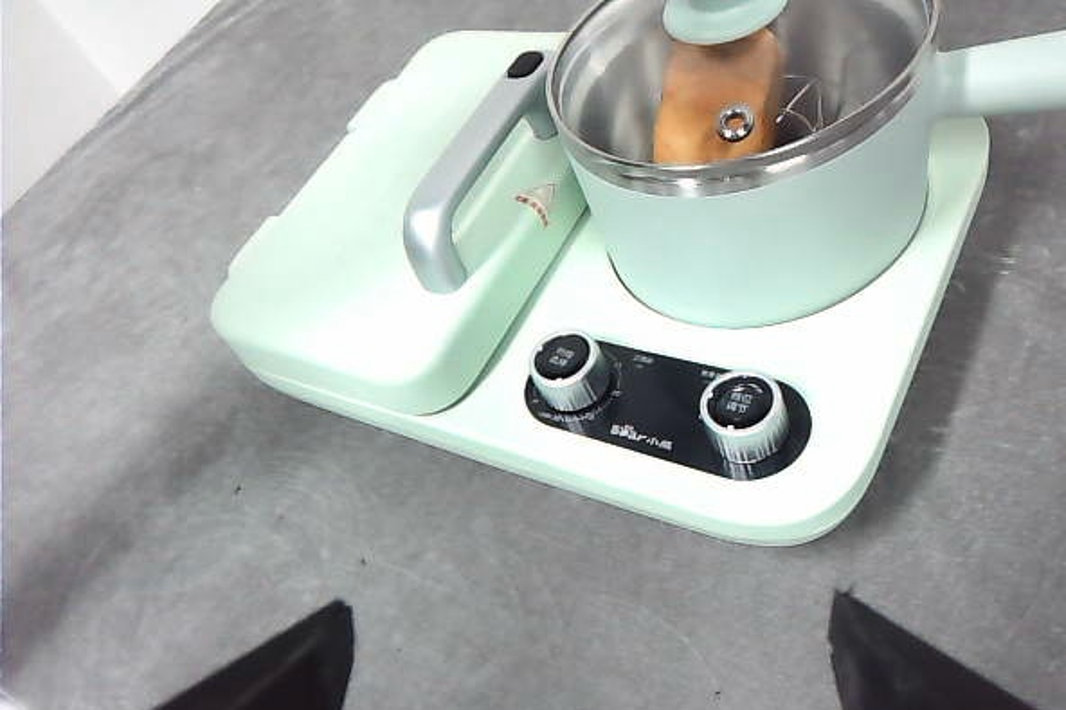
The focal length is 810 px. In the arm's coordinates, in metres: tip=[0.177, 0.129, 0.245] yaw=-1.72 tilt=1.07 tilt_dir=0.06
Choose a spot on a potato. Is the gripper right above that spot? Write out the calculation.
Potato: pixel (719, 92)
Where the gripper would land: below the image
Gap right in the image ≈ 0.024 m
Gap up in the image ≈ 0.256 m
Image right, in the arm's axes = (cos(yaw), sin(yaw)) = (cos(-1.72), sin(-1.72)) = (-0.149, -0.989)
Image up, in the arm's axes = (-sin(yaw), cos(yaw)) = (0.989, -0.149)
Move = gap right × image right + gap up × image up = 0.024 × (-0.149, -0.989) + 0.256 × (0.989, -0.149) = (0.250, -0.062) m
New position = tip + move = (0.177, 0.129) + (0.250, -0.062) = (0.427, 0.067) m
Length of the move = √(0.250² + (-0.062)²) = 0.258 m
Lined up (within 0.02 m)? 0.258 ≥ 0.02, so no
